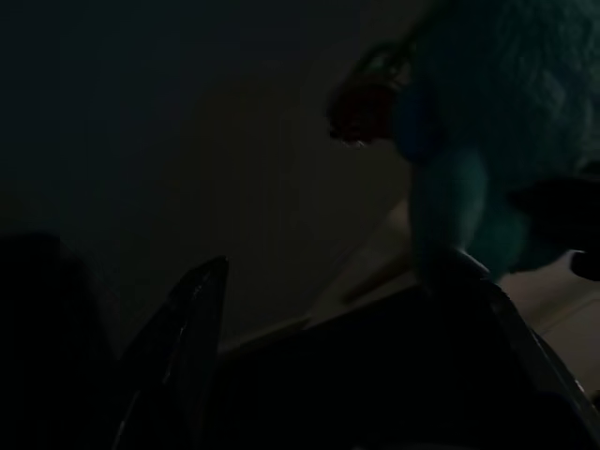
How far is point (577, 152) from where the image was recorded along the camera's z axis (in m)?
0.125

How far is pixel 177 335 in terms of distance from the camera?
7.6 centimetres

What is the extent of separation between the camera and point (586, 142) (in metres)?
0.124

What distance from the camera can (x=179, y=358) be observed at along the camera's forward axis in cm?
7.3

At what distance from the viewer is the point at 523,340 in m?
0.071

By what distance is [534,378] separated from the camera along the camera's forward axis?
6.6 centimetres

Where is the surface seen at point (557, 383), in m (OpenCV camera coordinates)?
(0.044, 0.028, 0.066)

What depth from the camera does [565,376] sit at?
6.7cm

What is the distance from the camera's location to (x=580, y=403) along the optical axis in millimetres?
65

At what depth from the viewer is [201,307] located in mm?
88

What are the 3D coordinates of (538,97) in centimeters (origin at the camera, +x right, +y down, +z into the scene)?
(7.5, -4.0, 12.0)

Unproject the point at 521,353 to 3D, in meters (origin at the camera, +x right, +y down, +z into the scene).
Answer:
(0.040, 0.024, 0.069)
